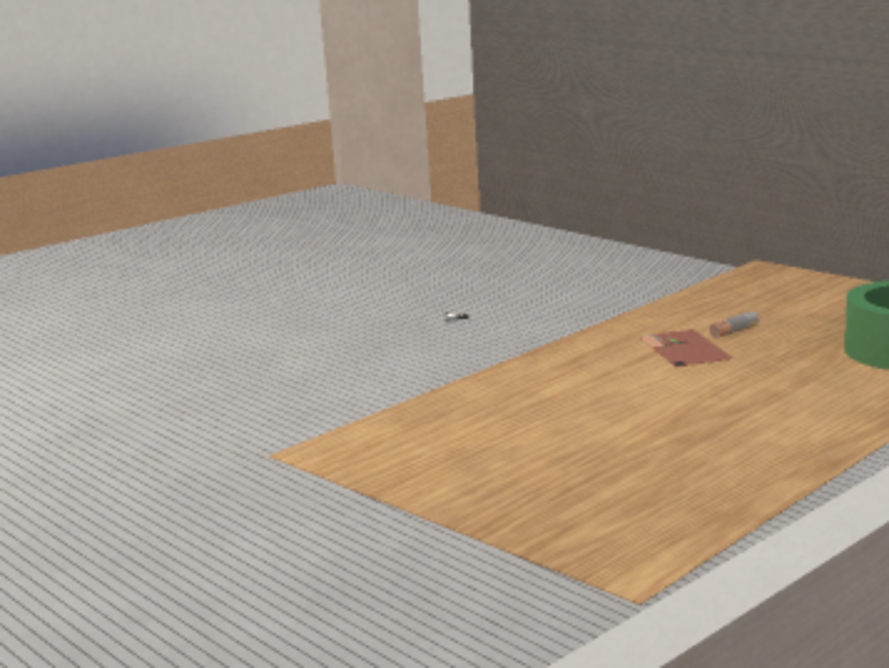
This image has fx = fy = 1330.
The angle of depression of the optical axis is 18°.
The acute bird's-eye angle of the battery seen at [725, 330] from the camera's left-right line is 33°.
